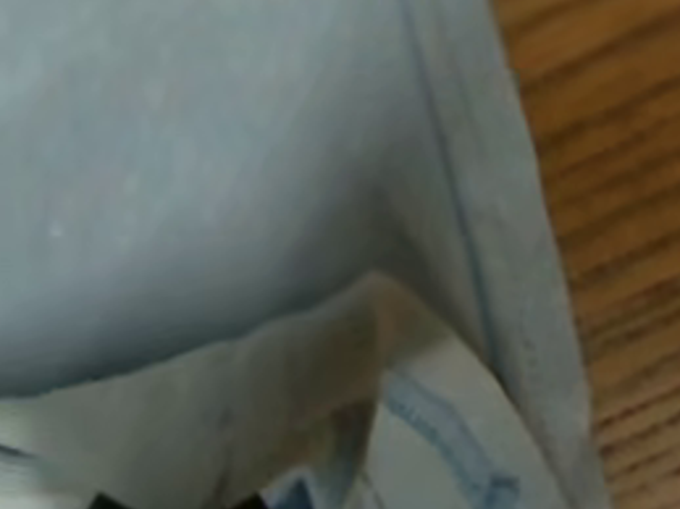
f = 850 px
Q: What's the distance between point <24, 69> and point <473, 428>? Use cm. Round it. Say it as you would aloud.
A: Ten centimetres.
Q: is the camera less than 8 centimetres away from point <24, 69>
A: No.
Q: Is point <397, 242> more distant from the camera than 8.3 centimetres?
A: Yes.
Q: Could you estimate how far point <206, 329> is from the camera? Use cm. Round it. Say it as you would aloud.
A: Sixteen centimetres.
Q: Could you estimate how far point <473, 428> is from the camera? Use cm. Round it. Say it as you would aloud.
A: Sixteen centimetres.
